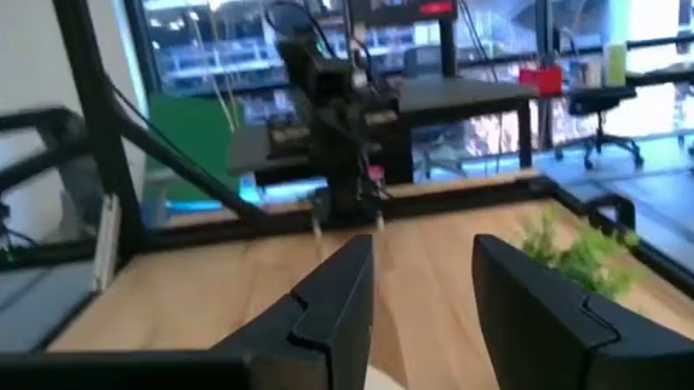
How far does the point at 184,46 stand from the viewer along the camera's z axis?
3061 millimetres

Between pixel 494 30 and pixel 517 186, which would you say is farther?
pixel 494 30

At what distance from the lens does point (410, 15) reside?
114.8cm

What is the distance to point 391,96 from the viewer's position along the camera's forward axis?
2.096 feet

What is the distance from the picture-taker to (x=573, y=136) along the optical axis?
3267mm

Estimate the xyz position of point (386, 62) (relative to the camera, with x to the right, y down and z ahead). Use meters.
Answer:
(0.253, -0.843, 2.894)

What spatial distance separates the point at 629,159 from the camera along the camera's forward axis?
328.2cm

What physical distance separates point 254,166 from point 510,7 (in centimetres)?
285.0

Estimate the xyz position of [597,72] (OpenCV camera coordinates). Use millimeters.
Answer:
(1244, -608, 2168)

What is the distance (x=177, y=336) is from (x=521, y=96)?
0.883 meters

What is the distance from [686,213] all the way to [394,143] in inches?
89.07

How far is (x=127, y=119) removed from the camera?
2.319 feet

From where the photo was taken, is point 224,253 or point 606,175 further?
point 606,175

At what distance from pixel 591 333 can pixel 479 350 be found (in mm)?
424

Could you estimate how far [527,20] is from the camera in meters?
3.160

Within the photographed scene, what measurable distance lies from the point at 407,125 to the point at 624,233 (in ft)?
1.778

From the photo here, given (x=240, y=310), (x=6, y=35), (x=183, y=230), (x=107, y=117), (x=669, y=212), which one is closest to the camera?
(x=240, y=310)

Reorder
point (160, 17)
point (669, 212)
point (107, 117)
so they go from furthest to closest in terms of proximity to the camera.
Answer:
point (160, 17) → point (669, 212) → point (107, 117)

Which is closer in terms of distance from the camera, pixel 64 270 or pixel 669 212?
pixel 64 270

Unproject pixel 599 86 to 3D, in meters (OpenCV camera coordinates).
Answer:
(1.236, -0.531, 2.146)

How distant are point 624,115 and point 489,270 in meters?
3.749

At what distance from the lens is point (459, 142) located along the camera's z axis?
321.5 cm

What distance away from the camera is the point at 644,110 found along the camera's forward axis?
318.7 cm
